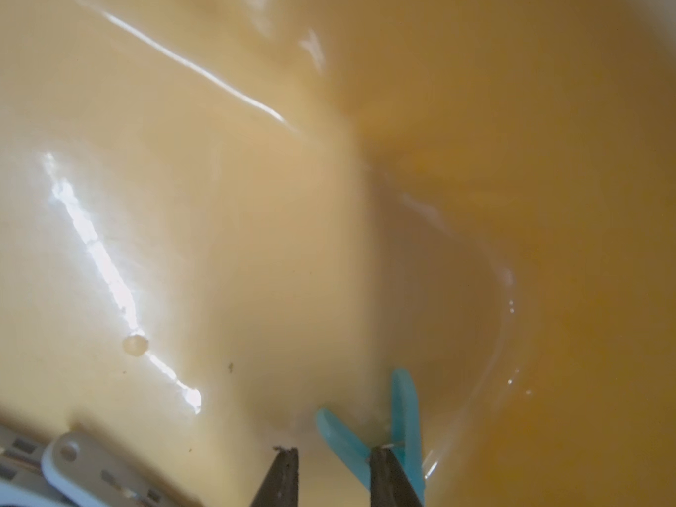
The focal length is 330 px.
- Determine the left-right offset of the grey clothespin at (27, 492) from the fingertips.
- Left by 78 millimetres
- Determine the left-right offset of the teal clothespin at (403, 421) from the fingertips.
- Right by 21 millimetres
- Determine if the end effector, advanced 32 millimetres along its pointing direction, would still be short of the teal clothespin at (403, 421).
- No
